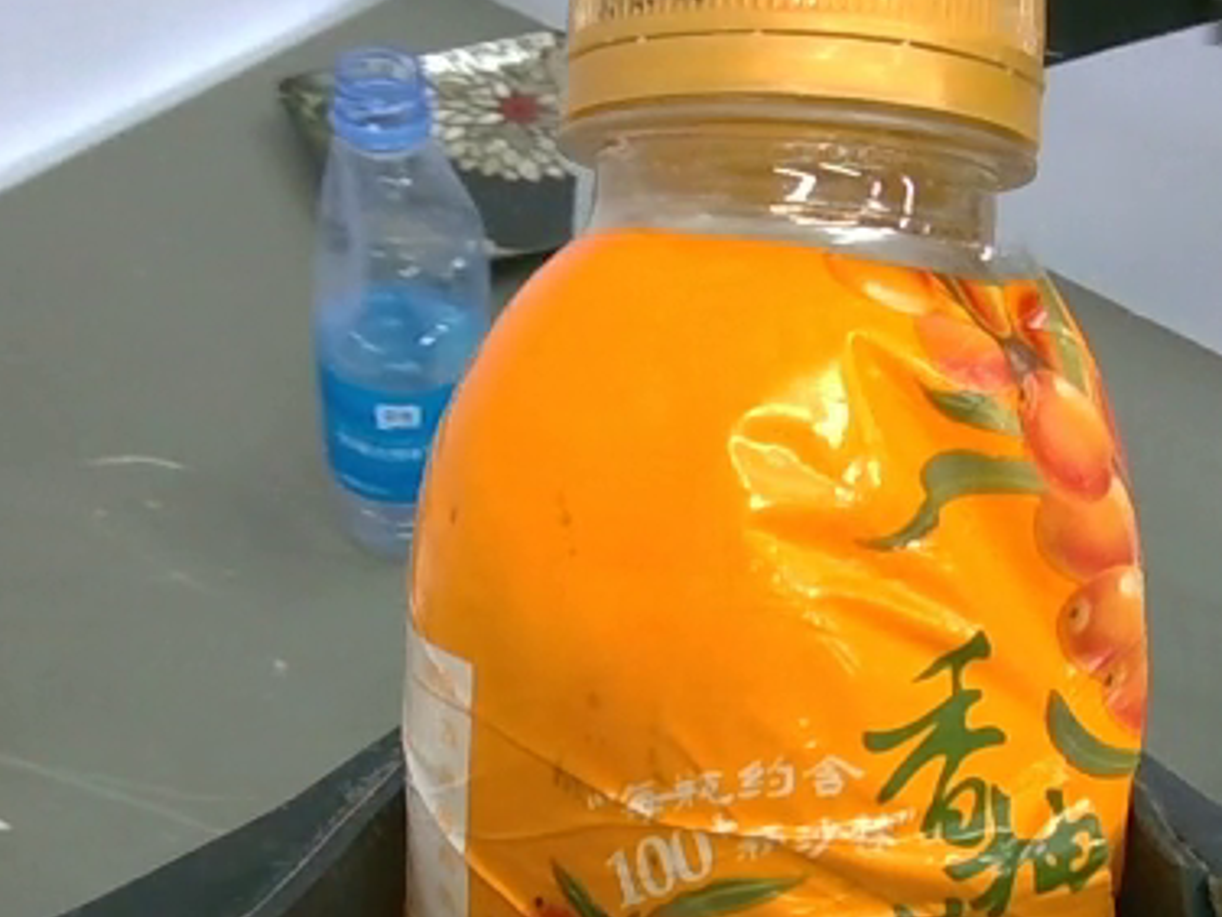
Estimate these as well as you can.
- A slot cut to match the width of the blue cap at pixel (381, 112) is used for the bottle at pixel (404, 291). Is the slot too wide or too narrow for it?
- Too narrow
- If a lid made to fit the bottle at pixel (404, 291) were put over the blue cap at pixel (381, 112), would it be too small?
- No
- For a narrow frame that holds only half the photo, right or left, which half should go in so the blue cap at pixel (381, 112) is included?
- Left
